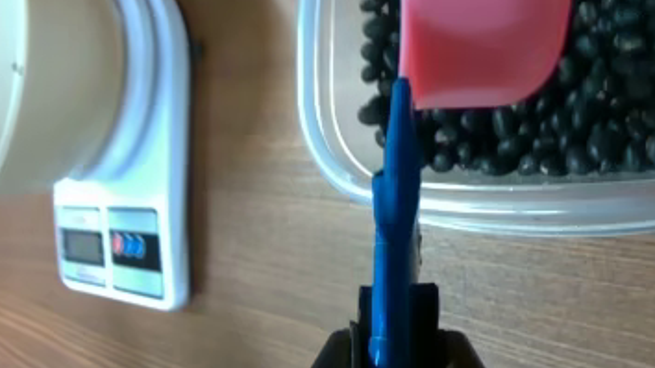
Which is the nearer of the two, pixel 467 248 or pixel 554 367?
pixel 554 367

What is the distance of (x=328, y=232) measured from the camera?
30.4 centimetres

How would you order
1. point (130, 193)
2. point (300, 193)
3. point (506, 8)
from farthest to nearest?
point (130, 193)
point (300, 193)
point (506, 8)

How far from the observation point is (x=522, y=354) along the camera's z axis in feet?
0.749

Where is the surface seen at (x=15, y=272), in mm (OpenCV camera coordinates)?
(-281, 79, 591)

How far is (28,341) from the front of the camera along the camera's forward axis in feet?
1.852

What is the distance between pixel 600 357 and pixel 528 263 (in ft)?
0.137

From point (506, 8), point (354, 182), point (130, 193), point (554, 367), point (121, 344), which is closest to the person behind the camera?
point (506, 8)

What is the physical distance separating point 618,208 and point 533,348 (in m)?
0.104

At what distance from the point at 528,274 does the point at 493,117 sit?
0.219ft

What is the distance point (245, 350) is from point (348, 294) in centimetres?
8.8

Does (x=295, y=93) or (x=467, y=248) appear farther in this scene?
(x=295, y=93)

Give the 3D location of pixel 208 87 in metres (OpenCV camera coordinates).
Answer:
(-0.072, -0.060, 0.380)

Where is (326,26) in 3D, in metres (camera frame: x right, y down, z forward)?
(0.000, -0.055, 0.208)

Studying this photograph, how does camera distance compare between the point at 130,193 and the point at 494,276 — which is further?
the point at 130,193

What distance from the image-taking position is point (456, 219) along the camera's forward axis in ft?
0.562

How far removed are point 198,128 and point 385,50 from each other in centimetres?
20.3

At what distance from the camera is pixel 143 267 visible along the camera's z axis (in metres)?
0.393

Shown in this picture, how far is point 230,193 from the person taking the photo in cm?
36.3

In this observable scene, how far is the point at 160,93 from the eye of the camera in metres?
0.373

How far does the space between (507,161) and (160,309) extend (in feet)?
0.864

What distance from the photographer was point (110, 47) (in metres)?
0.355

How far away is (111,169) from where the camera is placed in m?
0.393
